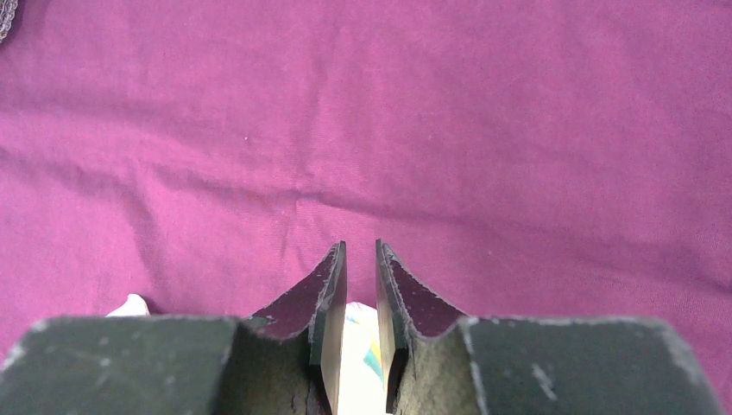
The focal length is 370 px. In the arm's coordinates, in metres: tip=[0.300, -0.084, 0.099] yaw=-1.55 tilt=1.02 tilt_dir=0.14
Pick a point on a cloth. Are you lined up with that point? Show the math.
Cloth: pixel (494, 133)
Going straight down, the gripper lands at: (389, 252)
Offset right in the image ≈ 0.067 m
Offset up in the image ≈ 0.073 m
Image right, in the arm's axes = (cos(yaw), sin(yaw)) = (cos(-1.55), sin(-1.55)) = (0.021, -1.000)
Image up, in the arm's axes = (-sin(yaw), cos(yaw)) = (1.000, 0.021)
Move = offset right · image right + offset up · image up = 0.067 · (0.021, -1.000) + 0.073 · (1.000, 0.021) = (0.074, -0.065) m
New position = tip + move = (0.300, -0.084) + (0.074, -0.065) = (0.374, -0.149) m
Length of the move = √(0.074² + (-0.065)²) = 0.098 m
Lined up (within 0.02 m)? 0.098 ≥ 0.02, so no
